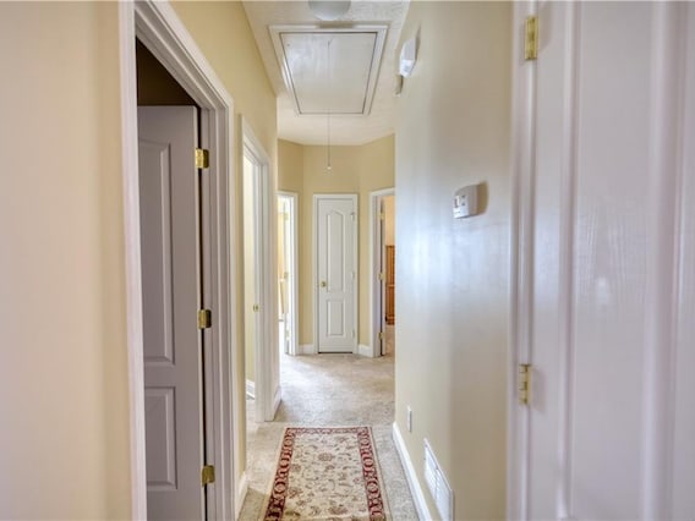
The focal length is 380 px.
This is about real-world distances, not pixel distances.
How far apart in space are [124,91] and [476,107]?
102 cm

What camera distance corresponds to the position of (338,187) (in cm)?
517

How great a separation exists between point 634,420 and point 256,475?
231 centimetres

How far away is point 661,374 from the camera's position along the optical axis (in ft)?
1.93

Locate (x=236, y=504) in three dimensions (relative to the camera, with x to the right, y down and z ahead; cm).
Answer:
(-58, 128, 196)

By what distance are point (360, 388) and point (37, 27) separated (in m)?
3.72

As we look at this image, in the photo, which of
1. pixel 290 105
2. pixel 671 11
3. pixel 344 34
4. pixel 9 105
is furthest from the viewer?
pixel 290 105

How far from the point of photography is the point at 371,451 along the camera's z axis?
104 inches

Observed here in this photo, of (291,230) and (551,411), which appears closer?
(551,411)

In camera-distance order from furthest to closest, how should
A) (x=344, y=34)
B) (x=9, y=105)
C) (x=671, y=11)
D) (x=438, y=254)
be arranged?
1. (x=344, y=34)
2. (x=438, y=254)
3. (x=9, y=105)
4. (x=671, y=11)

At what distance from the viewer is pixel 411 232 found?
2.22m

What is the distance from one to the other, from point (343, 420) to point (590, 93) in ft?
9.82

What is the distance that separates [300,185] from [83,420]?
4.49m

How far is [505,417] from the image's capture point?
1.04m

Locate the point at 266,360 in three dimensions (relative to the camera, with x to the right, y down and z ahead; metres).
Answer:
(-0.68, 0.84, 3.13)

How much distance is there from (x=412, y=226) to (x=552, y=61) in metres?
1.38

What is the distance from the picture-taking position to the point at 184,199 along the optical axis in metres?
1.74

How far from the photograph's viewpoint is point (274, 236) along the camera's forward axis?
3249 mm

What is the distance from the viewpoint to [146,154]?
5.66ft

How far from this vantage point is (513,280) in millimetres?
982

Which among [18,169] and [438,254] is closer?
[18,169]

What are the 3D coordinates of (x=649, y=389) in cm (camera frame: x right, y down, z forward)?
(47, 20, 61)

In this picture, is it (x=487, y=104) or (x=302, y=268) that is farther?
(x=302, y=268)
